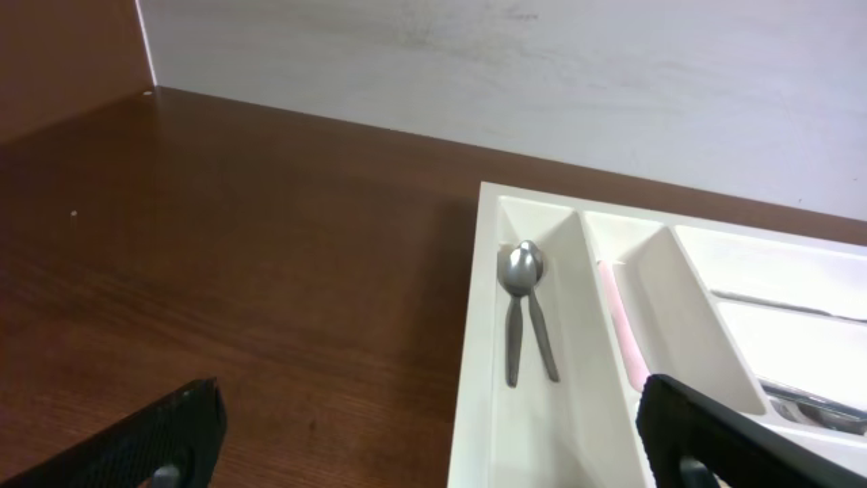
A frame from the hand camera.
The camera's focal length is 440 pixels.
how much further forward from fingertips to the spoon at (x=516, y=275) 25.5 cm.
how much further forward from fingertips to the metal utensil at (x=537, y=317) 21.8 cm.
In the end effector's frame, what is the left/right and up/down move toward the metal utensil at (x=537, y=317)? 8.1 cm right / 13.3 cm down.
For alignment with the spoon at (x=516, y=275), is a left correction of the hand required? No.
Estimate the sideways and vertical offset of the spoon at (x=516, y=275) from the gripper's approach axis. 6.9 cm right / 11.7 cm down.
